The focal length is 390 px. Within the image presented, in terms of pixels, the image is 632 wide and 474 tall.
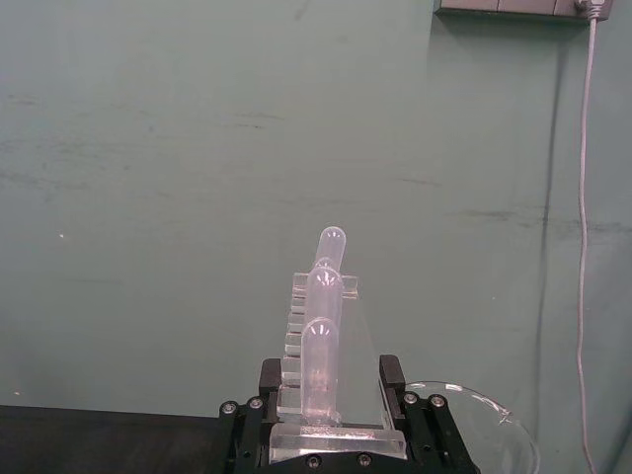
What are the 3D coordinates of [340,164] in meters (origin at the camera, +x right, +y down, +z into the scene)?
(0.044, -0.126, 0.664)

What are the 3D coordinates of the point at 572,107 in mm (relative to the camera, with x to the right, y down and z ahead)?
(429, -218, 640)

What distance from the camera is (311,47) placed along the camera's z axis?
0.61 meters

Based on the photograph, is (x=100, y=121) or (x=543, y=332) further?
(x=543, y=332)

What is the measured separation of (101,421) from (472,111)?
0.67 metres

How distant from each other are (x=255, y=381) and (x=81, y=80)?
645 millimetres

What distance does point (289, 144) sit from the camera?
654 millimetres

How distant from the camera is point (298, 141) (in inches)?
25.69

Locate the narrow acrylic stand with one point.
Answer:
(336, 440)

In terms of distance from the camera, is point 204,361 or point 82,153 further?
point 204,361

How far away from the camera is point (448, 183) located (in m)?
0.67

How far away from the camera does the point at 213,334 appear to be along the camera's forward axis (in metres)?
0.78

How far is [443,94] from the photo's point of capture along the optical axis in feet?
2.08

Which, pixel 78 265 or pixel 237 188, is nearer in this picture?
pixel 237 188

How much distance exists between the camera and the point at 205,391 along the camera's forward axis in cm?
82.5

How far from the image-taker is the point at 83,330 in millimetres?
767

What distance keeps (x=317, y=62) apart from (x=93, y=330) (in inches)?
25.98

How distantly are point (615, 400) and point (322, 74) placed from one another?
89.6cm
